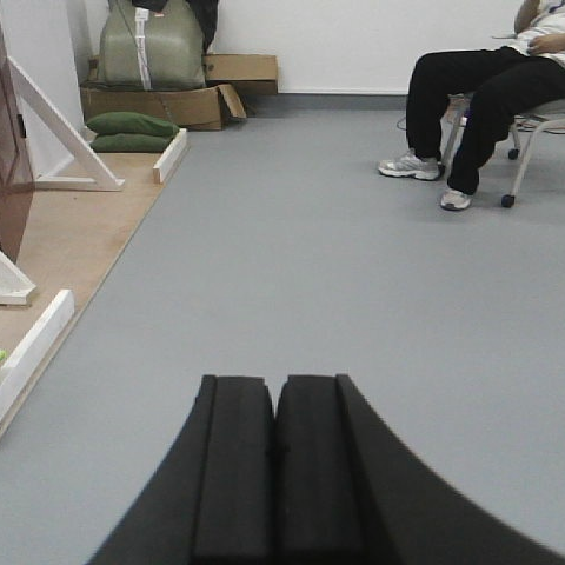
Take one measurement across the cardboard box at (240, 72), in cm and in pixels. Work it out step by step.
True size ≈ 24.0 cm
Opposite edges: (240, 54), (240, 94)
Size in the image = 94 - 54 = 40 px
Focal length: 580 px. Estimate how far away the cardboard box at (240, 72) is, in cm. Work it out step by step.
Depth = focal length * true size / size in the image = 580 * 24.0 / 40 = 348.0 cm
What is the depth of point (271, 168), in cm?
296.9
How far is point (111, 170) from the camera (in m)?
2.892
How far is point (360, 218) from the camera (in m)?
2.433
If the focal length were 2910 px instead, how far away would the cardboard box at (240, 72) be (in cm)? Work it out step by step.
Depth = focal length * true size / size in the image = 2910 * 24.0 / 40 = 1746.0 cm
